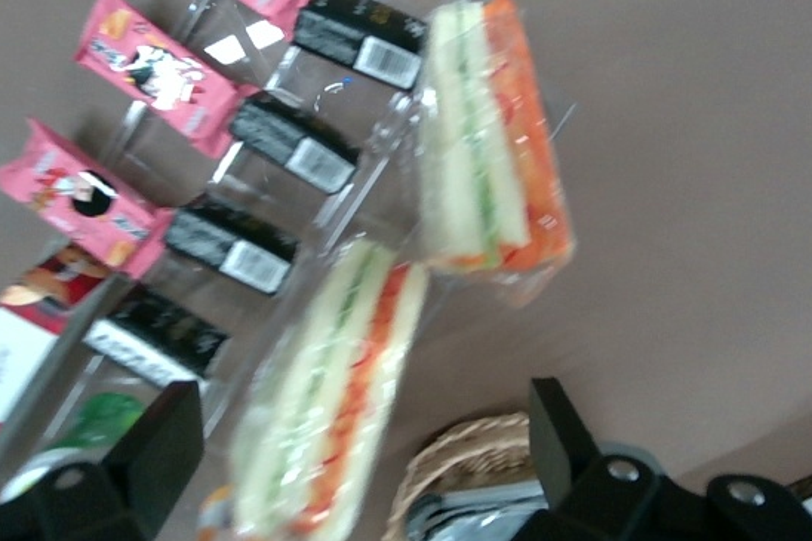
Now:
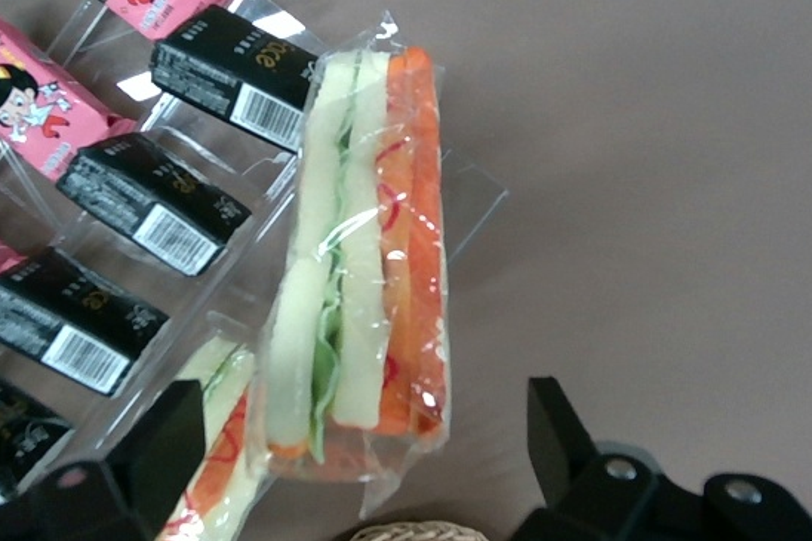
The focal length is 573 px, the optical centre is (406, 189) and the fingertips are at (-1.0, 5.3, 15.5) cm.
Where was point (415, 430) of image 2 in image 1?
[549, 250]
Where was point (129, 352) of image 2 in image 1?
[286, 260]
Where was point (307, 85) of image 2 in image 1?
[410, 35]
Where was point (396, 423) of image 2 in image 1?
[540, 244]
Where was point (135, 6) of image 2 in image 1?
out of view
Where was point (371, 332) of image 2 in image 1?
[513, 188]
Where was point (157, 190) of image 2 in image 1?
[305, 127]
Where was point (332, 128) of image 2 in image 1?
[452, 59]
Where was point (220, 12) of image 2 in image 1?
out of view
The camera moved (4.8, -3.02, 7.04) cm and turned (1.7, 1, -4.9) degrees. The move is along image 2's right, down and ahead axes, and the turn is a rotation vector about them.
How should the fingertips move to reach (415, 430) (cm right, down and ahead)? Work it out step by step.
In image 1: (549, 250)
Lens distortion: small
Corrected for the turn = (549, 250) rotated by (-1.7, -1, 4.9) degrees = (533, 279)
Shift in y = 279 − 430 = -151 px
Pixels from centre = 279 − 189 = 90 px
Depth = (focal length × move down − pixels from centre × move ahead) / shift = (573 × (-3.02) − 90 × 7.04) / (-151) = (-1730.46 − 633.6) / (-151) = -2364.06 / (-151) = 15.7 cm
Right of the camera = (x − centre x) × depth / focal length = (415 − 406) × 15.7 / 573 = 0.2 cm
Down from the camera = (y − centre y) × depth / focal length = (430 − 189) × 15.7 / 573 = 6.6 cm
From the fingertips = (right, down, depth) − fingertips = (0.2, 6.6, 15.7) − (-1.0, 5.3, 15.5) = (1.2, 1.3, 0.2) cm
Would the fingertips close on that exact spot? maybe
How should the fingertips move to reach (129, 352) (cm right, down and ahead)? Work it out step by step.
In image 1: (286, 260)
Lens distortion: small
Corrected for the turn = (286, 260) rotated by (-1.7, -1, 4.9) degrees = (269, 267)
Shift in x = 269 − 129 = 140 px
Pixels from centre = 269 − 406 = -137 px
Depth = (focal length × move right − pixels from centre × move ahead) / shift = (573 × 4.8 − (-137) × 7.04) / 140 = (2750.4 − (-964.48)) / 140 = 3714.88 / 140 = 26.5 cm
Right of the camera = (x − centre x) × depth / focal length = (129 − 406) × 26.5 / 573 = -12.8 cm
Down from the camera = (y − centre y) × depth / focal length = (352 − 189) × 26.5 / 573 = 7.5 cm
From the fingertips = (right, down, depth) − fingertips = (-12.8, 7.5, 26.5) − (-1.0, 5.3, 15.5) = (-11.8, 2.2, 11.0) cm
Would the fingertips close on that exact spot? no
